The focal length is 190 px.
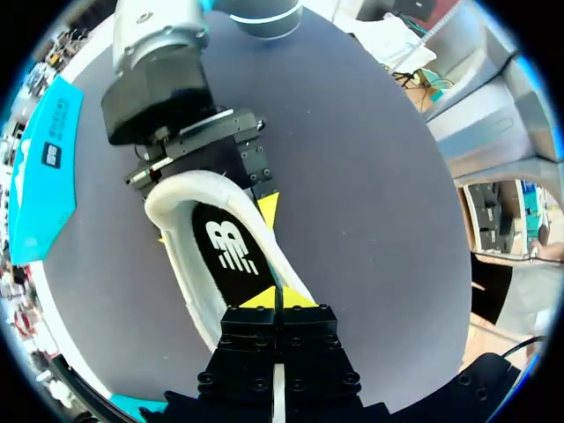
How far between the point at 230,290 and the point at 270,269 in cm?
4.8

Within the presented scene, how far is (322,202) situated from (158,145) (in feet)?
0.596

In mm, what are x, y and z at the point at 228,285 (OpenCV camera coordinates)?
(-50, 68, 167)

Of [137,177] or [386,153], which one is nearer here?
[137,177]

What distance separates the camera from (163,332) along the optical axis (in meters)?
0.184

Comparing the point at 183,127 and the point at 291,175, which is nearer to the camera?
the point at 183,127

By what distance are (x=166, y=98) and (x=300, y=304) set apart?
12.3cm

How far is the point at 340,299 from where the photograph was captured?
0.672 ft

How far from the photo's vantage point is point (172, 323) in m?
0.186

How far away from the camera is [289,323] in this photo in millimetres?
72

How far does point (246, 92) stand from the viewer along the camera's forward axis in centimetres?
21.4

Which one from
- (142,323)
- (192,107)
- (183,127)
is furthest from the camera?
(142,323)

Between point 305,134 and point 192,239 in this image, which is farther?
point 305,134

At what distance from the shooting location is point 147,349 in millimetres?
177

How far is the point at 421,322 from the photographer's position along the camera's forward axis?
213 mm

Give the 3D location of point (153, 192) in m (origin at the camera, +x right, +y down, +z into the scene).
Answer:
(-0.069, -0.013, 0.084)

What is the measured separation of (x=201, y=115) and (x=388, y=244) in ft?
0.813

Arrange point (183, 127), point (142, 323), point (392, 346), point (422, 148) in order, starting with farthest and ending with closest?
point (422, 148) > point (392, 346) > point (142, 323) > point (183, 127)

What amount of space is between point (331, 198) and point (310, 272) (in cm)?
8.9

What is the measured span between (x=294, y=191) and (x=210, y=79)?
0.711 ft

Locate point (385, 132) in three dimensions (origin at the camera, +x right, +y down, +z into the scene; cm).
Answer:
(15.6, -12.4, 22.6)

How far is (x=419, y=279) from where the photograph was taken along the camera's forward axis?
216 mm

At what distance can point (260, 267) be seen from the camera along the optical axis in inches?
6.45
